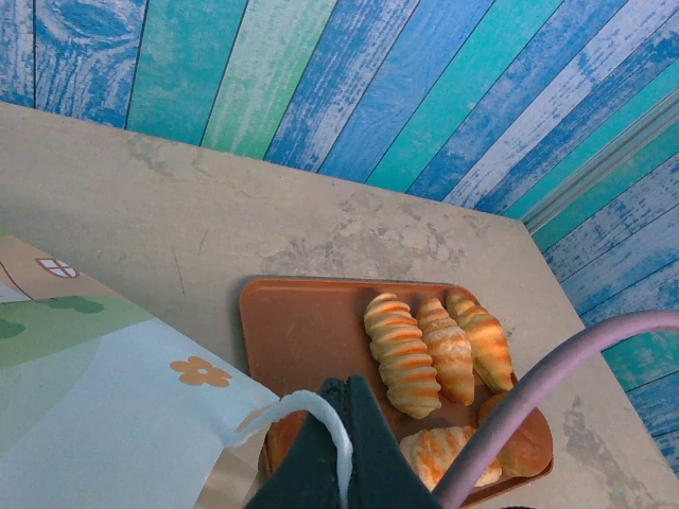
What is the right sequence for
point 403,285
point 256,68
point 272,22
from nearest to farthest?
point 272,22 → point 256,68 → point 403,285

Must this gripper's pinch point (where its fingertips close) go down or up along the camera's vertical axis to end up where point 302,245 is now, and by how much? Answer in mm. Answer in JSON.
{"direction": "up", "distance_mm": 45}

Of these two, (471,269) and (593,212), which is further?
(593,212)

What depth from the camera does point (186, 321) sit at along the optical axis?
40.0 cm

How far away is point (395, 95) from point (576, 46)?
0.282 m

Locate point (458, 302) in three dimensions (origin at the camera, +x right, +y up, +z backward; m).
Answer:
(0.165, -0.067, -0.583)

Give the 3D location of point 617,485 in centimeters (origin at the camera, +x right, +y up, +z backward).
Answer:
(38.2, -31.8, -56.5)

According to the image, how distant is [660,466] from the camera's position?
640mm

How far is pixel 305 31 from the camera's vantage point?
494mm

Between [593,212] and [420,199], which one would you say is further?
[593,212]

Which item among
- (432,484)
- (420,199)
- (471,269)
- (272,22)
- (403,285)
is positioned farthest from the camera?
(420,199)

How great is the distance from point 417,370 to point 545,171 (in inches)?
23.31

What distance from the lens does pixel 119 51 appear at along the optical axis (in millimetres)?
456

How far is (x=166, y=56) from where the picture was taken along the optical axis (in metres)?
0.474

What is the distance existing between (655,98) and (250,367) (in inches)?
32.89

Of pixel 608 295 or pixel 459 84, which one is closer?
pixel 459 84

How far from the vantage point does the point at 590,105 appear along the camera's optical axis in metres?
0.717

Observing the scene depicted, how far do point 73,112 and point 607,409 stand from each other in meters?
0.875

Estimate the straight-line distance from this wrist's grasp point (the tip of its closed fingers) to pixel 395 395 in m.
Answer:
0.371

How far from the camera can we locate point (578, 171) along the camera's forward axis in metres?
0.860

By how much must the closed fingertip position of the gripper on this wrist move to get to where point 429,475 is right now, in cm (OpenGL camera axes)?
(8.0, -17.0, -28.4)

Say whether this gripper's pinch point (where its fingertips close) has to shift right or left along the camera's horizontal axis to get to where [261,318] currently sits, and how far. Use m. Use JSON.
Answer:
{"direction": "left", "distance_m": 0.085}

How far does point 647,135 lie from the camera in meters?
0.767

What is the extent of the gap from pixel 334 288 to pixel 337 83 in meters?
0.279

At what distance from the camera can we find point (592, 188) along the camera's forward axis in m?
0.860

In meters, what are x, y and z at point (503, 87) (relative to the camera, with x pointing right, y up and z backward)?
(0.252, 0.260, -0.639)

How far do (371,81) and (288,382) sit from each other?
41.2cm
